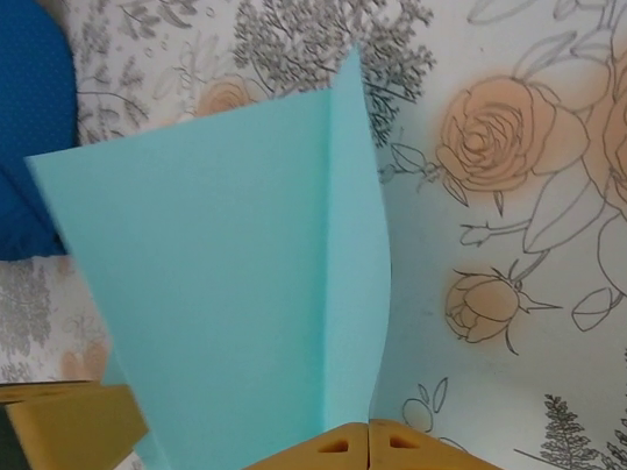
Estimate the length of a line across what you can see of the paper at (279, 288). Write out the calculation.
Physical size ≈ 7.9 cm
Edges: (114, 341), (388, 254)
Size in pixels = √((388 - 114)² + (341 - 254)²) = 287 px
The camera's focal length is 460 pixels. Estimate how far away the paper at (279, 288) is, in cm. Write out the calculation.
Distance = focal length · physical size / size in pixels = 460 · 7.9 / 287 = 12.7 cm
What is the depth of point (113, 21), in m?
0.219
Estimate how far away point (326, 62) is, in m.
0.135
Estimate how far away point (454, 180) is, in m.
0.112
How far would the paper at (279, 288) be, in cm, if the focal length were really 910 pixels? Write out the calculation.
Distance = focal length · physical size / size in pixels = 910 · 7.9 / 287 = 25.0 cm
